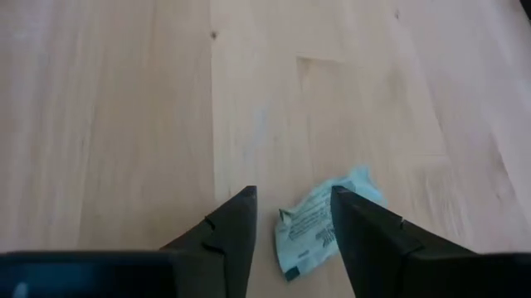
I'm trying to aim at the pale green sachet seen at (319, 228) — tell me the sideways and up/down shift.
Right: 1.3cm, down: 1.9cm
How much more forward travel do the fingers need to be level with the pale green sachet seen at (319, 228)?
0.5cm
